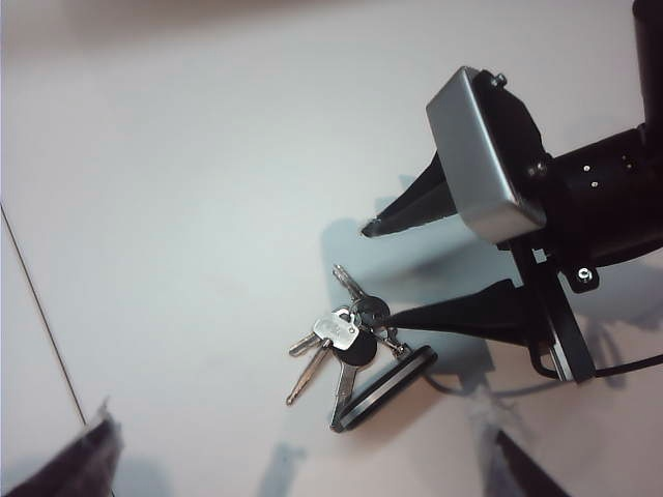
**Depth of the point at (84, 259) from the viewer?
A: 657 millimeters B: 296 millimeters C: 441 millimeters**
B

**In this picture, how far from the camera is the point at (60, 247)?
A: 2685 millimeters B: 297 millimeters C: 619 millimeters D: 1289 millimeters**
B

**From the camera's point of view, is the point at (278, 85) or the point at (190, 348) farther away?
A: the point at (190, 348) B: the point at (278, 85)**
B

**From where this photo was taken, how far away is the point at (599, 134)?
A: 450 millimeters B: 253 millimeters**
A

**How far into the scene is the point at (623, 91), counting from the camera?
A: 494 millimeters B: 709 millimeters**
A

